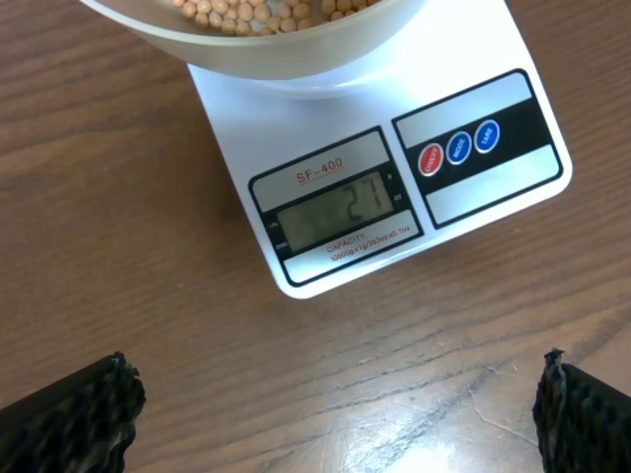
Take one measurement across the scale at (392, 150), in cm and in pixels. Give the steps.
True size ≈ 15.0 cm
Opposite edges: (235, 187), (535, 70)
Size in pixels = √((535 - 235)² + (187 - 70)²) = 322 px
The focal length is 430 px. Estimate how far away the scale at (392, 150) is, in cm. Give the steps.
Distance = focal length × true size / size in pixels = 430 × 15.0 / 322 = 20.0 cm
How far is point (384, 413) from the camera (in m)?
0.209
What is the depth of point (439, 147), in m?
0.199
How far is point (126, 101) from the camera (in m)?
0.225
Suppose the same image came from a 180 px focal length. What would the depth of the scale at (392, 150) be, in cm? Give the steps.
Distance = focal length × true size / size in pixels = 180 × 15.0 / 322 = 8.4 cm
